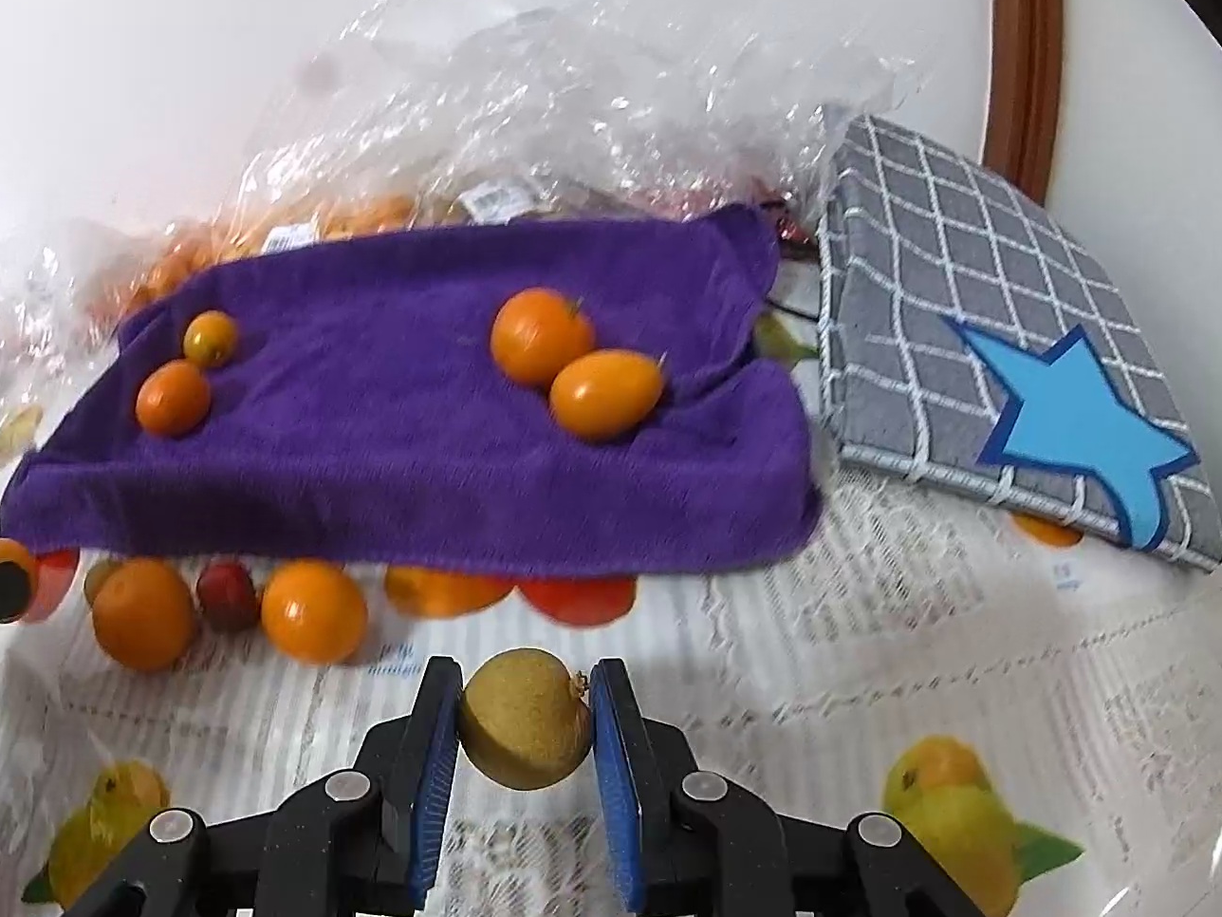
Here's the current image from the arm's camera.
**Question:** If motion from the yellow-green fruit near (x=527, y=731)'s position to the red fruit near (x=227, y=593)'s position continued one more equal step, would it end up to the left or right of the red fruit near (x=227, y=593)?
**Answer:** left

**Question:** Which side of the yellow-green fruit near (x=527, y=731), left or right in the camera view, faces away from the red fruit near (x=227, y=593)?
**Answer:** right

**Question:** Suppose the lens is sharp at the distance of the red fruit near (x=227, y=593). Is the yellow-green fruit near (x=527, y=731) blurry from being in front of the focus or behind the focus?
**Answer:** in front of the focus

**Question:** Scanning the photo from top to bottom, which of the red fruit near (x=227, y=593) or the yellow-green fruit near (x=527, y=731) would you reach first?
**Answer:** the red fruit

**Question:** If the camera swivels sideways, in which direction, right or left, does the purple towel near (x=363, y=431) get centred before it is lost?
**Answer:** left

